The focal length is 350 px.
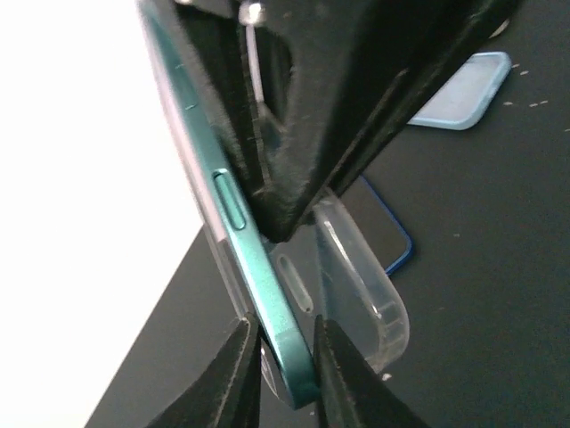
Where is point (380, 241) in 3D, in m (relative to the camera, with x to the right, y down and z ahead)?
(0.089, 0.023, 0.328)

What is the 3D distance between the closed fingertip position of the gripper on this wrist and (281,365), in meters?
0.014

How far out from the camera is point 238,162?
9.4cm

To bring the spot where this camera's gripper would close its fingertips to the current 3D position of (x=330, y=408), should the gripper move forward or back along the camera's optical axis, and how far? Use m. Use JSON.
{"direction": "back", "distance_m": 0.018}

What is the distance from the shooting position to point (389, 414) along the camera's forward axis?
2.11 inches

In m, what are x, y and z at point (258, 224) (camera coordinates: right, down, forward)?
(-0.008, 0.002, 0.104)

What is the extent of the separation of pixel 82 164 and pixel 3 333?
0.990 feet

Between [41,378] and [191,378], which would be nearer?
[191,378]

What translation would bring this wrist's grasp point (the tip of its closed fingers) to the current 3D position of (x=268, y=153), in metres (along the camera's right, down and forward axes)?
(-0.005, -0.050, 0.002)

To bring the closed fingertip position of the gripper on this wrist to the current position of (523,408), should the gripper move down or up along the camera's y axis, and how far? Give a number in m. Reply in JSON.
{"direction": "down", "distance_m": 0.077}

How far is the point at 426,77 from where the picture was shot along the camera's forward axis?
7.1 cm

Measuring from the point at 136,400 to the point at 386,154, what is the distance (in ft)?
1.738

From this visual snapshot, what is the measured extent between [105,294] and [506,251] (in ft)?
2.010

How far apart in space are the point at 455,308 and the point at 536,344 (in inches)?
2.09

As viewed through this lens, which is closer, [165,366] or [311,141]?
[311,141]

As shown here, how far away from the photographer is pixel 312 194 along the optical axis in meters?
0.082

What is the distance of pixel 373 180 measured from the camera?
371 millimetres

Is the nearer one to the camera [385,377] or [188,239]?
[385,377]

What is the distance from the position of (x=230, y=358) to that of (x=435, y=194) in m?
0.278

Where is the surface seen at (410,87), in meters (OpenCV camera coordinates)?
(0.026, -0.027, 0.073)

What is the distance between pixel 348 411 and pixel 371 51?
2.24 inches

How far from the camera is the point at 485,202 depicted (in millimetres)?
268

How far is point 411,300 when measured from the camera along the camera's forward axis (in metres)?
0.279

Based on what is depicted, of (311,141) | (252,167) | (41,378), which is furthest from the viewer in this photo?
(41,378)

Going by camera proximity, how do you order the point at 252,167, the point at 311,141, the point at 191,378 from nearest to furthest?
the point at 311,141
the point at 252,167
the point at 191,378

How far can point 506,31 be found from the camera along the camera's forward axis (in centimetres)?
32.6

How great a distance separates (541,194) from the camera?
241 mm
